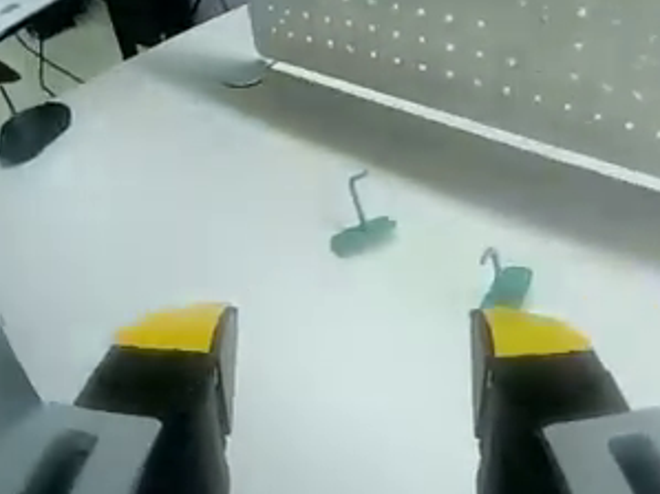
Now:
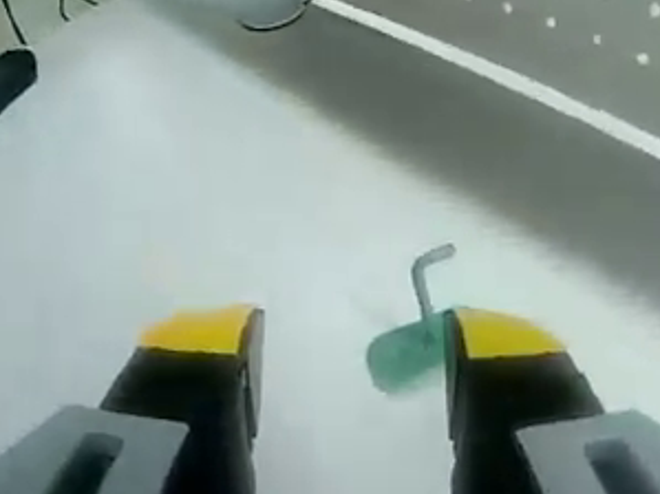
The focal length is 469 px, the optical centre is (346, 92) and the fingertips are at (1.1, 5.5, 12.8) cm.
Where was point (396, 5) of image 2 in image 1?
[338, 67]
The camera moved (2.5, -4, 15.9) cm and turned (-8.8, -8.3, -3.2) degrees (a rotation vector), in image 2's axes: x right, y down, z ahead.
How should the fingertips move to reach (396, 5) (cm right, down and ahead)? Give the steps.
Same point in image 1: (338, 67)
Lens distortion: too large to triangulate
Depth by eye ≈ 29.7 cm
Right of the camera = (x - centre x) * depth / focal length = (396 - 346) * 29.7 / 469 = 3.2 cm
Down from the camera = (y - centre y) * depth / focal length = (5 - 92) * 29.7 / 469 = -5.5 cm
Offset = (right, down, depth) - fingertips = (3.2, -5.5, 29.7) - (1.1, 5.5, 12.8) = (2.1, -11.0, 16.9) cm
Would the fingertips close on that exact spot? no
